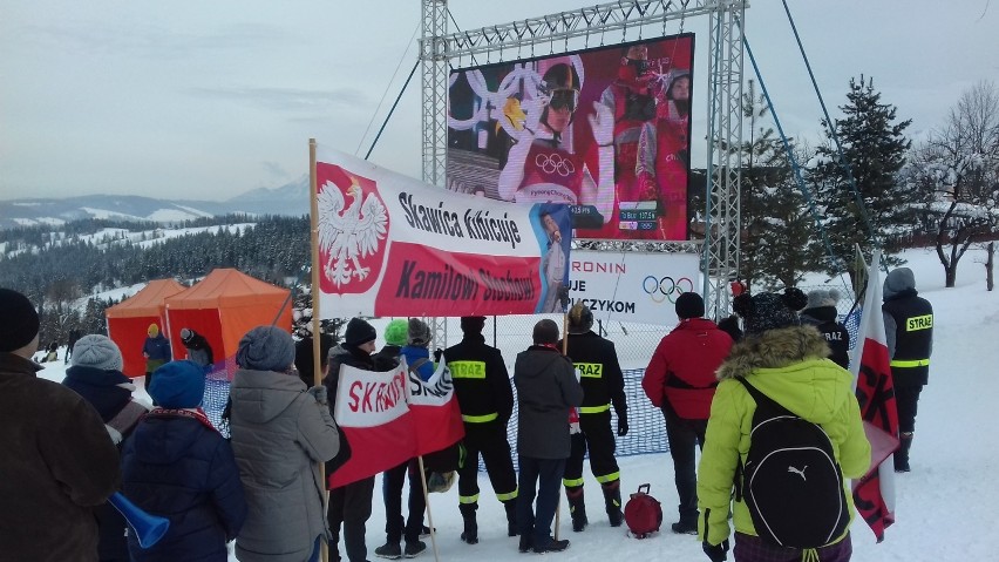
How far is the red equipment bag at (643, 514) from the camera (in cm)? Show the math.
Endpoints: (643, 483), (643, 538)
True size ~ 39.5 cm
Apparent size = 538 - 483 = 55 px
Focal length ~ 690 px
Depth = focal length * true size / apparent size = 690 * 39.5 / 55 = 495.5 cm
